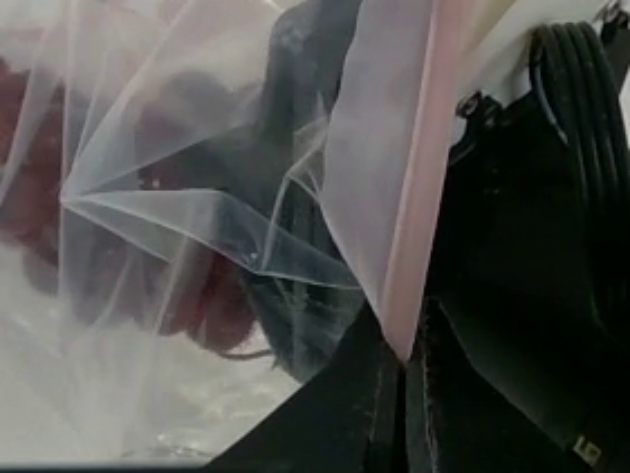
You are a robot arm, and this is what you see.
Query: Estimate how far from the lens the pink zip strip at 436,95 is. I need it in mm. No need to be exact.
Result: 127
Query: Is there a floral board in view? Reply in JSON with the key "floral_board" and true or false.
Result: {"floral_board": false}
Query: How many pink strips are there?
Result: Just one
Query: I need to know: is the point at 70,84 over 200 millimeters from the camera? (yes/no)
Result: Yes.
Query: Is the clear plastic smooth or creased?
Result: The clear plastic is creased.
